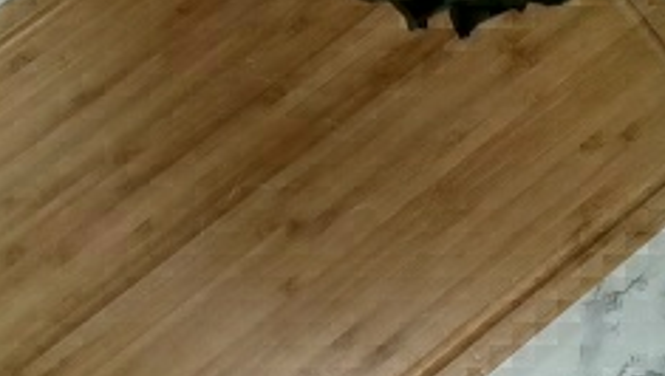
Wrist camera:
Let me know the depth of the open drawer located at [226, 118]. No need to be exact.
not found
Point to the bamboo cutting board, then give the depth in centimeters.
[241, 230], 42 centimeters
